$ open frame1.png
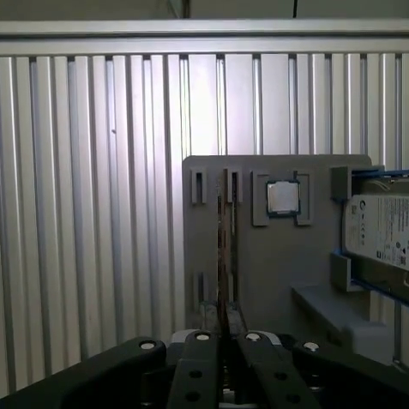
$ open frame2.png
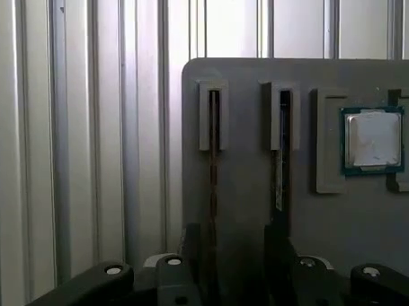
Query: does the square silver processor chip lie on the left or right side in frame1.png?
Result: right
